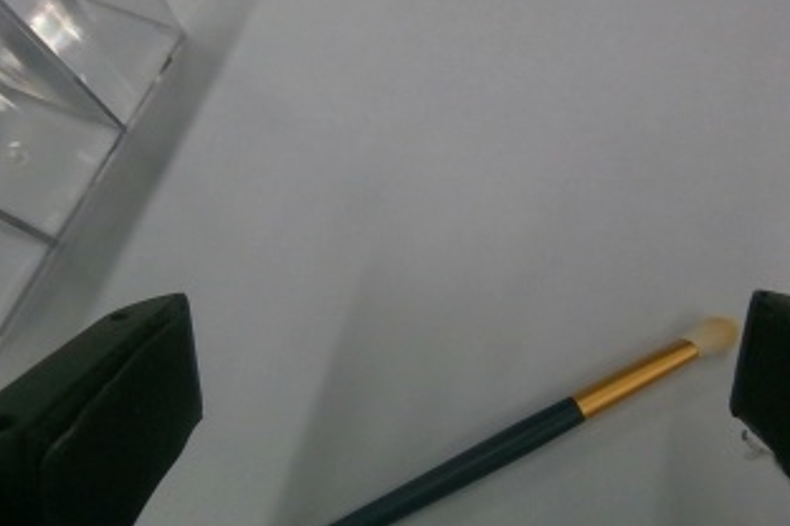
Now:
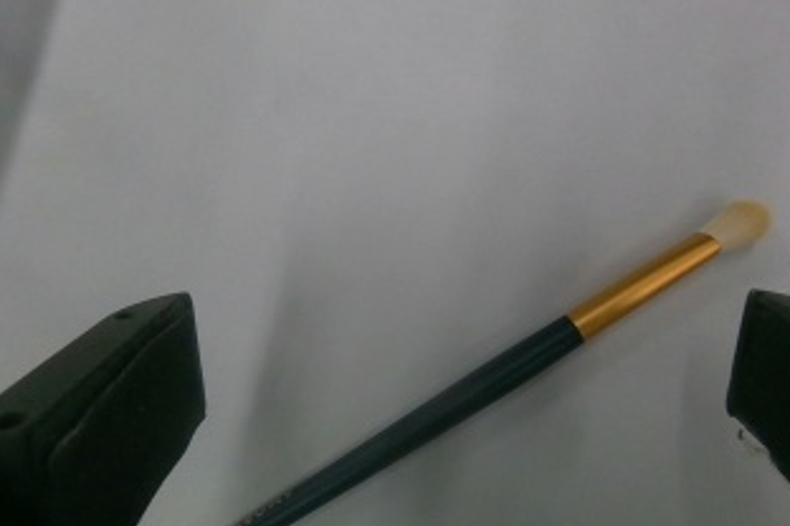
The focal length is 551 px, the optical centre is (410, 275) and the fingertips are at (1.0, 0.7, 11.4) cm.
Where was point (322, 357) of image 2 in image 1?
[358, 419]
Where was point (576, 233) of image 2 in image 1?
[581, 330]
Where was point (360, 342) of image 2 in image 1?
[392, 408]
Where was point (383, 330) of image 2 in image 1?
[413, 397]
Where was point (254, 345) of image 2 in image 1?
[303, 405]
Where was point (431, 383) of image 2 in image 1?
[451, 446]
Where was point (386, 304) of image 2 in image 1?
[418, 376]
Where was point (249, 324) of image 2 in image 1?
[301, 387]
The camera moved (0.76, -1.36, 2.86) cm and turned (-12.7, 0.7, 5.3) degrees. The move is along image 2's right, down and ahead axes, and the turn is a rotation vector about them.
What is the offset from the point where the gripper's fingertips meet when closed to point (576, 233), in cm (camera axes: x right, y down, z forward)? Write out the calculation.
Match in image 1: (581, 330)
Lens distortion: small
Corrected for the turn = (581, 330) rotated by (12.7, -0.7, -5.3) degrees = (573, 192)
Shift in y = 192 − 233 = -41 px
Pixels from centre = 192 − 275 = -83 px
Depth = (focal length × move down − pixels from centre × move ahead) / shift = (551 × (-1.36) − (-83) × 2.86) / (-41) = (-749.36 − (-237.38)) / (-41) = -511.98 / (-41) = 12.5 cm
Right of the camera = (x − centre x) × depth / focal length = (576 − 410) × 12.5 / 551 = 3.8 cm
Down from the camera = (y − centre y) × depth / focal length = (233 − 275) × 12.5 / 551 = -1.0 cm
From the fingertips = (right, down, depth) − fingertips = (3.8, -1.0, 12.5) − (1.0, 0.7, 11.4) = (2.8, -1.7, 1.1) cm
Would the fingertips close on that exact spot? no
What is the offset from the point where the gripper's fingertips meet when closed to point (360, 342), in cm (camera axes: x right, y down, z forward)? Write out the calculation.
Match in image 1: (392, 408)
Lens distortion: small
Corrected for the turn = (392, 408) rotated by (12.7, -0.7, -5.3) degrees = (392, 285)
Shift in y = 285 − 342 = -57 px
Pixels from centre = 285 − 275 = 10 px
Depth = (focal length × move down − pixels from centre × move ahead) / shift = (551 × (-1.36) − 10 × 2.86) / (-57) = (-749.36 − 28.6) / (-57) = -777.96 / (-57) = 13.6 cm
Right of the camera = (x − centre x) × depth / focal length = (360 − 410) × 13.6 / 551 = -1.2 cm
Down from the camera = (y − centre y) × depth / focal length = (342 − 275) × 13.6 / 551 = 1.7 cm
From the fingertips = (right, down, depth) − fingertips = (-1.2, 1.7, 13.6) − (1.0, 0.7, 11.4) = (-2.2, 1.0, 2.2) cm
Would the fingertips close on that exact spot? no
